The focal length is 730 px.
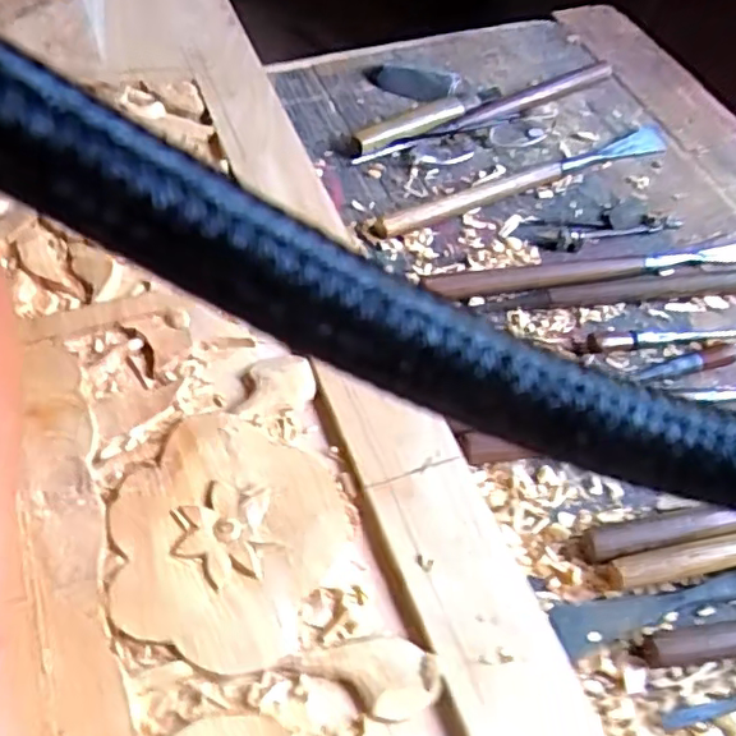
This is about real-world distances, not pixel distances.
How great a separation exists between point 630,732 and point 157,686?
0.214 meters

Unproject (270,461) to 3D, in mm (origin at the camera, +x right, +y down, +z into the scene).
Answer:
(-47, 45, 349)

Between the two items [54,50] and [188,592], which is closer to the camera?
[188,592]

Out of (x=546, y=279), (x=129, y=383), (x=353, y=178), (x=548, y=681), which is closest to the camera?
(x=548, y=681)

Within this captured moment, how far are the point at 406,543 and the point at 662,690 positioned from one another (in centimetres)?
14.6

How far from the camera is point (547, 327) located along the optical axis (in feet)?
1.577

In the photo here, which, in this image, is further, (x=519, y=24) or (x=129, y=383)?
(x=519, y=24)

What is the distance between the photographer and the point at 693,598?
0.371 m

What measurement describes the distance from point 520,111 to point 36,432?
1.453 ft

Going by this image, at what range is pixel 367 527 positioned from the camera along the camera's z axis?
0.338m

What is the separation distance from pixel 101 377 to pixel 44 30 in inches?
13.02

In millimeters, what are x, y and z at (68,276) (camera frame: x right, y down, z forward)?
(-170, -52, 414)

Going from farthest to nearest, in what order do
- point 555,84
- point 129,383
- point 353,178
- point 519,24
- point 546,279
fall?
point 519,24, point 555,84, point 353,178, point 546,279, point 129,383

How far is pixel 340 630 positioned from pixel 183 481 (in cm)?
10.0

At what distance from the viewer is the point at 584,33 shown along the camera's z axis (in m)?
0.693

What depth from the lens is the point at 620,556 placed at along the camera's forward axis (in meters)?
0.376

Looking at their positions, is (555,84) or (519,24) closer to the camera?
(555,84)

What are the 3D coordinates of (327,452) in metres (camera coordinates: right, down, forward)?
(-0.020, 0.042, 0.359)

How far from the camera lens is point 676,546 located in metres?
0.380

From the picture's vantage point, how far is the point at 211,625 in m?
0.301

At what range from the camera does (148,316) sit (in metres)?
0.397

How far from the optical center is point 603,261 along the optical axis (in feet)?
1.661

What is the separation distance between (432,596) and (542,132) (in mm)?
414
